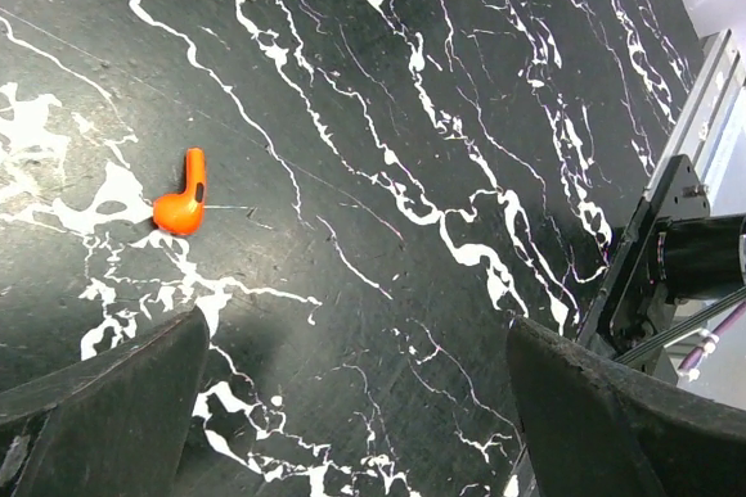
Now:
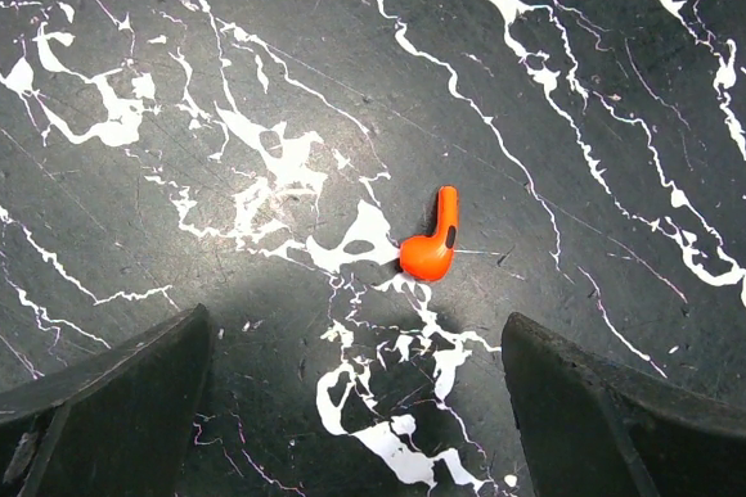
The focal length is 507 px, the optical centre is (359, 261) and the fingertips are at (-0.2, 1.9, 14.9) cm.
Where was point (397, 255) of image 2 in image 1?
[151, 213]
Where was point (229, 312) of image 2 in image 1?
out of view
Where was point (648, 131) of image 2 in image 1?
[363, 102]
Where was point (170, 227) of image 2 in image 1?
out of view
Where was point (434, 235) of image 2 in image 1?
[184, 192]
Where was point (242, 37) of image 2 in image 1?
out of view
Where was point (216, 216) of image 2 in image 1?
out of view
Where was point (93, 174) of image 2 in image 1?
out of view
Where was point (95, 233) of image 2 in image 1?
out of view
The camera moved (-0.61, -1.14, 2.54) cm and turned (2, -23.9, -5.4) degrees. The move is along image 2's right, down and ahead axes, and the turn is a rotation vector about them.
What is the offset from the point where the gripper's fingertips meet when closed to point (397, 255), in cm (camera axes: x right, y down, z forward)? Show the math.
Same point in image 1: (151, 213)
Lens distortion: small
Without the rotation = (151, 213) rotated by (-2, 23.9, 5.4) degrees = (377, 226)
Shift in y = 226 - 255 = -29 px
Pixels from centre = 226 - 261 = -35 px
Depth = (focal length × move down - pixels from centre × move ahead) / shift = (507 × (-1.14) - (-35) × 2.54) / (-29) = (-577.98 - (-88.9)) / (-29) = -489.08 / (-29) = 16.9 cm
Right of the camera = (x - centre x) × depth / focal length = (397 - 359) × 16.9 / 507 = 1.3 cm
Down from the camera = (y - centre y) × depth / focal length = (255 - 261) × 16.9 / 507 = -0.2 cm
Offset = (right, down, depth) - fingertips = (1.3, -0.2, 16.9) - (-0.2, 1.9, 14.9) = (1.5, -2.1, 2.0) cm
Between the fingers? no
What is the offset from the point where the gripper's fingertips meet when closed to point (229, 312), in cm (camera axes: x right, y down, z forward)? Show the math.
Same point in image 1: out of view, so can't triangulate
Estimated depth ≈ 15.4 cm
Right of the camera = (x - centre x) × depth / focal length = (229 - 359) × 15.4 / 507 = -3.9 cm
Down from the camera = (y - centre y) × depth / focal length = (312 - 261) × 15.4 / 507 = 1.5 cm
Offset = (right, down, depth) - fingertips = (-3.9, 1.5, 15.4) - (-0.2, 1.9, 14.9) = (-3.7, -0.4, 0.5) cm
Between the fingers? maybe
